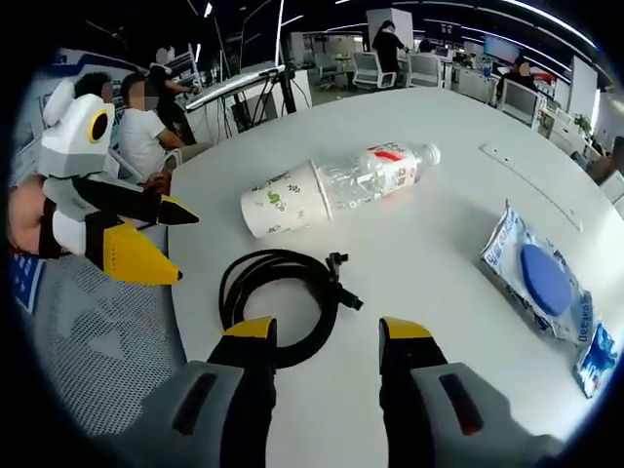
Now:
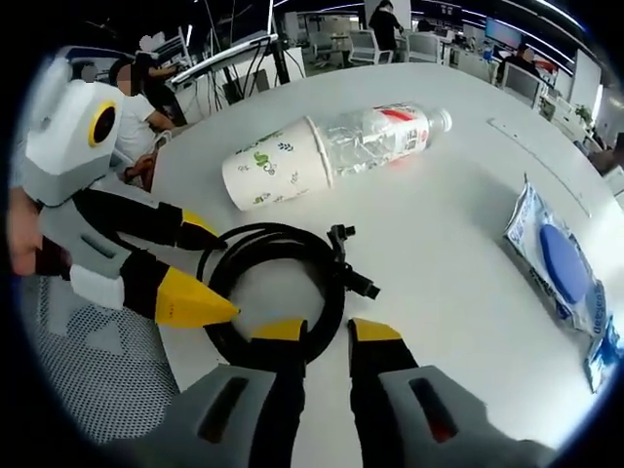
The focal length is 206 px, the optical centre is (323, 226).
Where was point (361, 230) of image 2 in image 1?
[354, 258]
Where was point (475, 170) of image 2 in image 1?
[461, 199]
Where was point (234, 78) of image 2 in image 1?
[242, 100]
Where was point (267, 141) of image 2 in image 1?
[278, 182]
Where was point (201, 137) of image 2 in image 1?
[214, 164]
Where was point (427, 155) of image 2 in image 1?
[416, 188]
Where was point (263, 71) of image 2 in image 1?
[271, 95]
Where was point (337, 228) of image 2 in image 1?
[334, 255]
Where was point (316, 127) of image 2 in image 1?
[318, 169]
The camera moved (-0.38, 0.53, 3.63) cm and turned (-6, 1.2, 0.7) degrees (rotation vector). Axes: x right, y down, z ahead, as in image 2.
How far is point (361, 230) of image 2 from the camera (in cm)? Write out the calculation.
Same point in image 1: (354, 258)
Lens distortion: small
With the camera's turn undone = (354, 258) rotated by (6, -1.2, -0.7) degrees = (350, 236)
Shift in x = 350 - 361 = -11 px
Pixels from centre = 350 - 323 = 27 px
Depth = (focal length · move right - pixels from centre · move ahead) / shift = (206 · (-0.38) - 27 · 3.63) / (-11) = (-78.28 - 98.01) / (-11) = -176.29 / (-11) = 16.0 cm
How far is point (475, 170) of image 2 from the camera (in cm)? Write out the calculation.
Same point in image 1: (461, 199)
Lens distortion: too large to triangulate
Depth ≈ 19.1 cm
